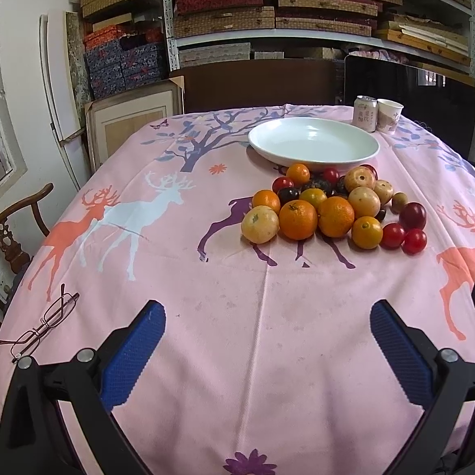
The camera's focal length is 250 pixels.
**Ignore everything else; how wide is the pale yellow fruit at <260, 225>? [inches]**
1.7

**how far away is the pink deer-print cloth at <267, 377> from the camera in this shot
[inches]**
6.8

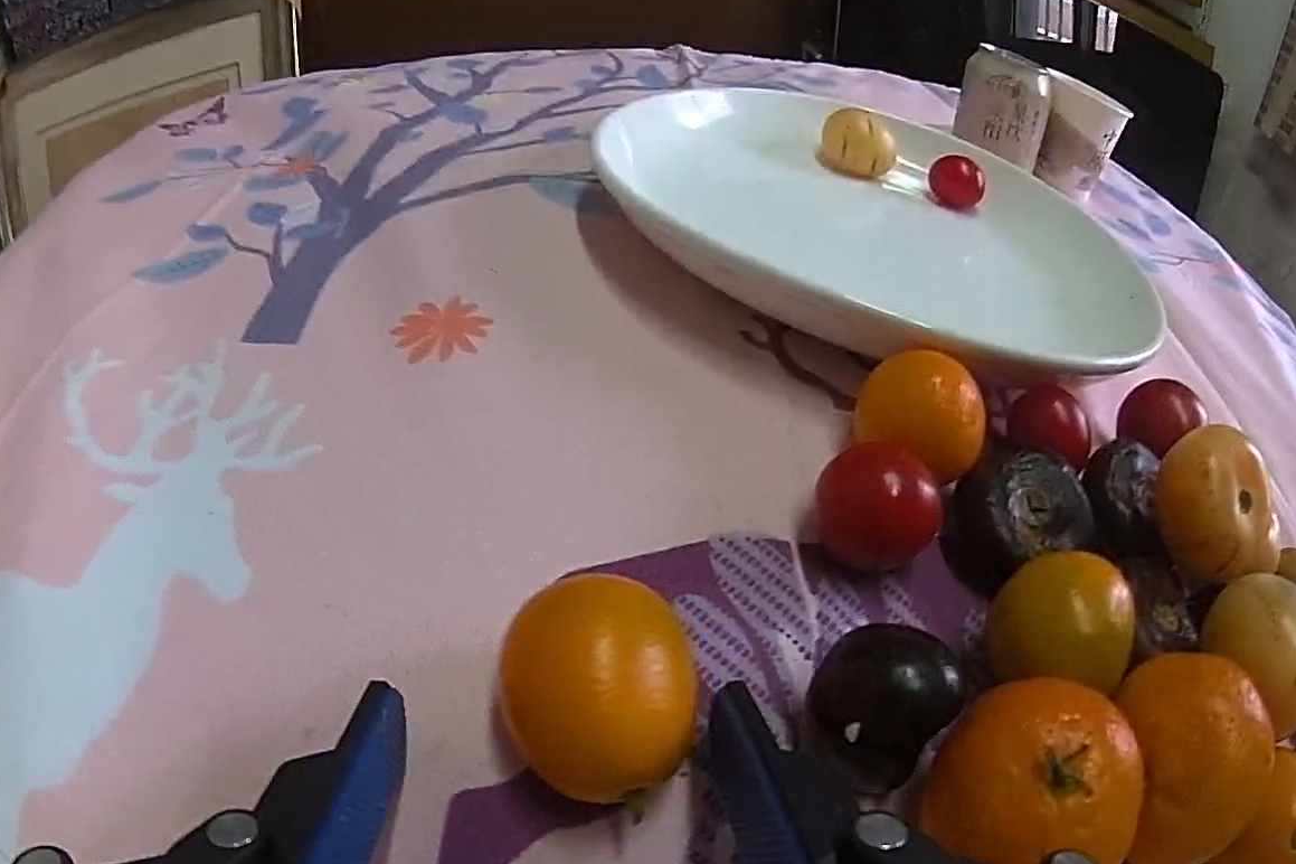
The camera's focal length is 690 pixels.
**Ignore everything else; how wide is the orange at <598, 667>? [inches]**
1.4

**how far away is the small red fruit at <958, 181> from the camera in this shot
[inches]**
10.8

